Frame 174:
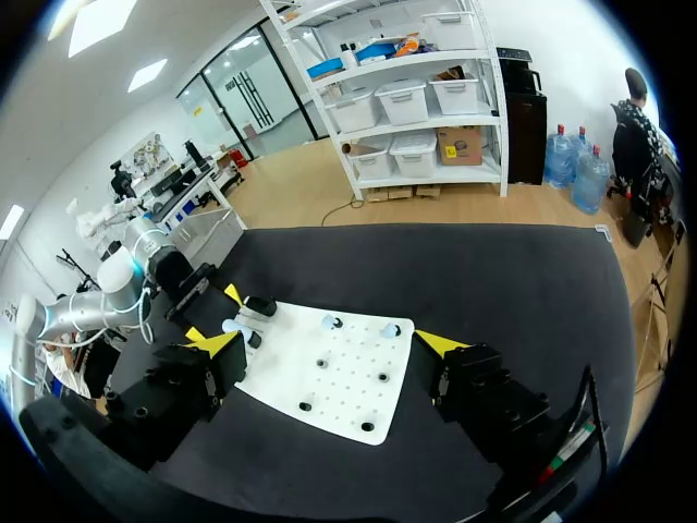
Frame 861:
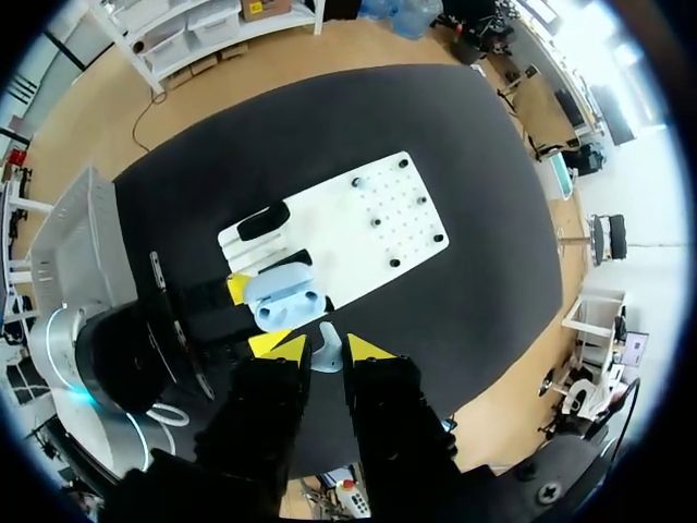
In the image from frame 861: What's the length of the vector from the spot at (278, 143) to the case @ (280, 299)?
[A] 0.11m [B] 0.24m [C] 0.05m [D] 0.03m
B

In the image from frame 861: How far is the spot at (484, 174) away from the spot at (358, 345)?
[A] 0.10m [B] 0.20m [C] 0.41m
C

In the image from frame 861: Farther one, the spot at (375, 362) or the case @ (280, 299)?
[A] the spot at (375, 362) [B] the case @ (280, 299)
B

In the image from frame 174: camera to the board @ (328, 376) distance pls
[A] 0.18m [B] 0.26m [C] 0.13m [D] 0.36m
B

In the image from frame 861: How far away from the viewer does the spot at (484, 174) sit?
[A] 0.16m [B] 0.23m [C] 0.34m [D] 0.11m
C

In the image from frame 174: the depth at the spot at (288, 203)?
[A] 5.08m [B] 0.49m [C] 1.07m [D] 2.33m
D

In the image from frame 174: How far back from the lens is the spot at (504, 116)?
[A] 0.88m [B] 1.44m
A

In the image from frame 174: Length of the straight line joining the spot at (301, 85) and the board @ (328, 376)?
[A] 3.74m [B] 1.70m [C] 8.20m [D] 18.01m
A

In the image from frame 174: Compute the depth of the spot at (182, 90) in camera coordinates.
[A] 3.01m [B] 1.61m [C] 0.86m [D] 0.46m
A

